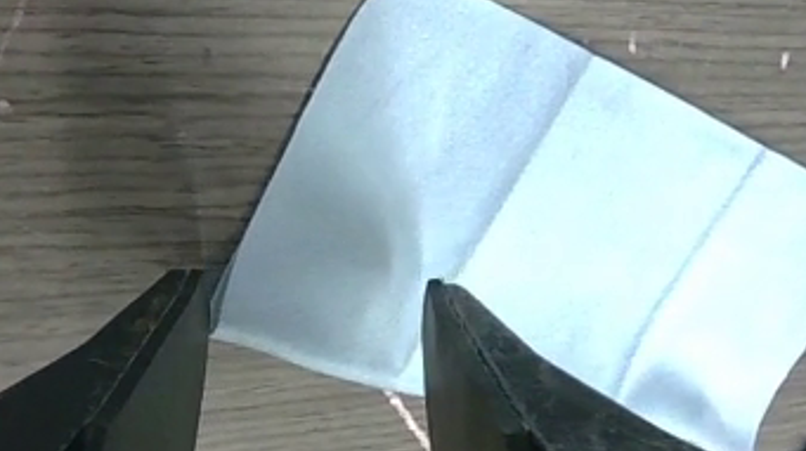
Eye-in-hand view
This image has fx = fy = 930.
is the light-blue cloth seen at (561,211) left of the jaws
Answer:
no
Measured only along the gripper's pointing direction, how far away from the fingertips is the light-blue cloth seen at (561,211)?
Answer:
1.0 inches
